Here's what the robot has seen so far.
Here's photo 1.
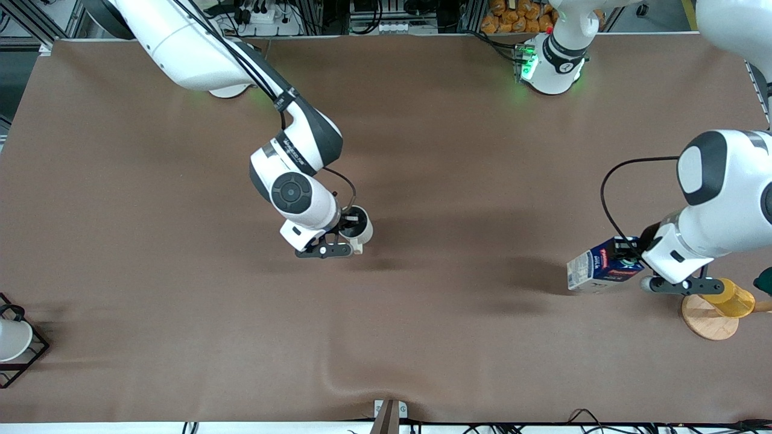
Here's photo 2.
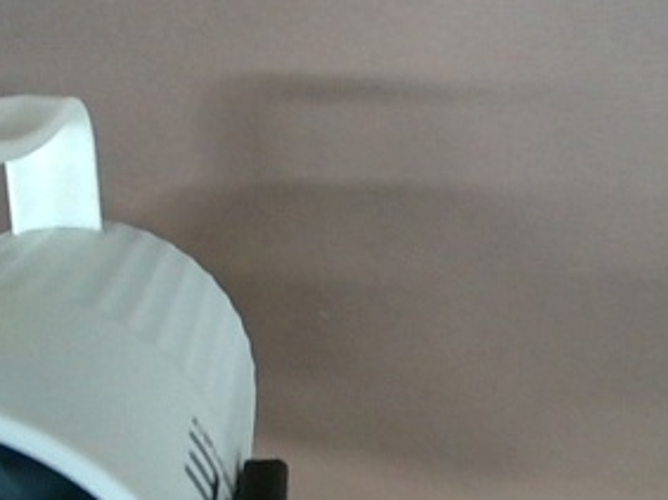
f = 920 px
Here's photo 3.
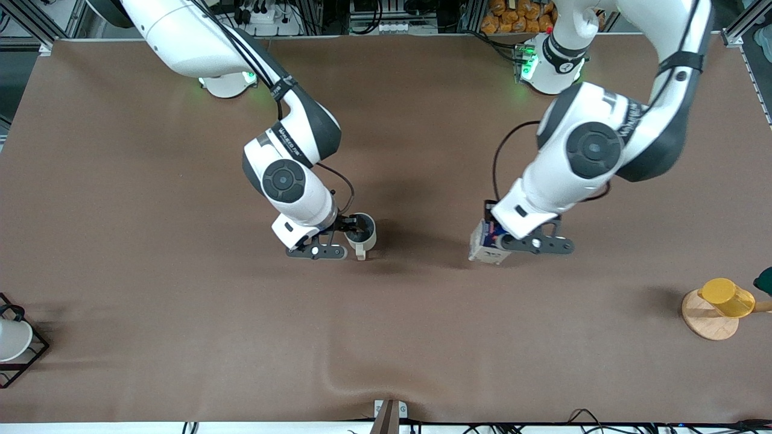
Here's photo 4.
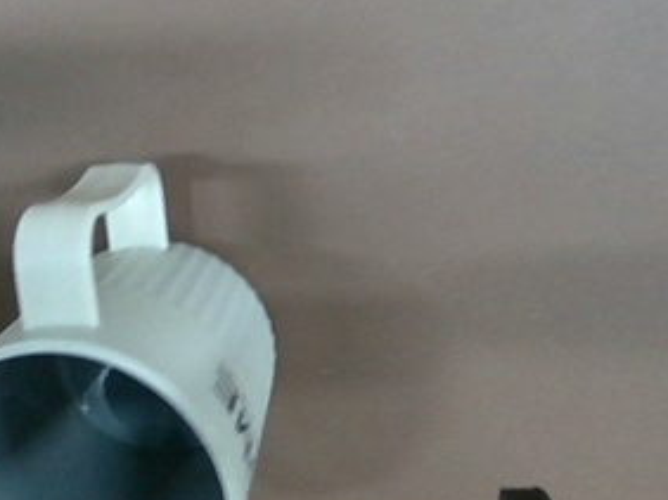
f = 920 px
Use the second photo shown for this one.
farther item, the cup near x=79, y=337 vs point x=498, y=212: point x=498, y=212
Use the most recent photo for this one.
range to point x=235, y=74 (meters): 0.277
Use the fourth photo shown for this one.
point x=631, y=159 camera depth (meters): 0.279
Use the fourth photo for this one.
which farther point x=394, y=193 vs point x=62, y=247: point x=394, y=193
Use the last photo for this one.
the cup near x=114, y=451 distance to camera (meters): 0.289
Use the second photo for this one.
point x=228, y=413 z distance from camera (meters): 0.163
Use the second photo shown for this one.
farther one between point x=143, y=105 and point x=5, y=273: point x=143, y=105
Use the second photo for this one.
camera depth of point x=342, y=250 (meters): 0.244
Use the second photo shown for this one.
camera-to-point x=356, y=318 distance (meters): 0.251
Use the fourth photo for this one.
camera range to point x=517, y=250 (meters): 0.289
